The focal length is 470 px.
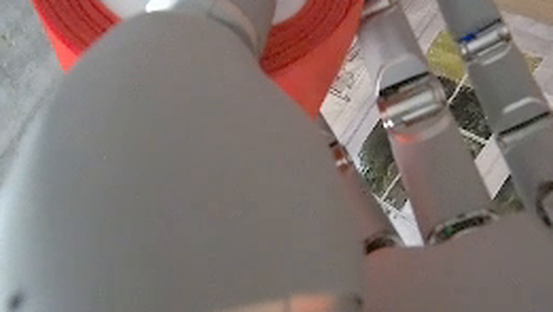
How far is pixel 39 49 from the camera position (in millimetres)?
874

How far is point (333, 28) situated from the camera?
0.367 ft

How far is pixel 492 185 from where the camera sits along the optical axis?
0.564 meters

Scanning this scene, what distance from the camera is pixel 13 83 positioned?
34.43 inches
